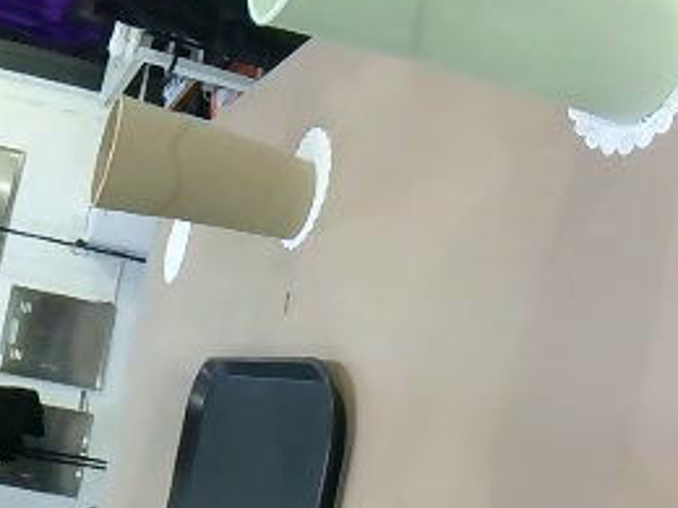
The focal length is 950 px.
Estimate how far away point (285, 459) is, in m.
0.642
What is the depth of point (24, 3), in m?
2.447
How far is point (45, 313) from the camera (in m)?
4.424
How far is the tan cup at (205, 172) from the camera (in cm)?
70.1
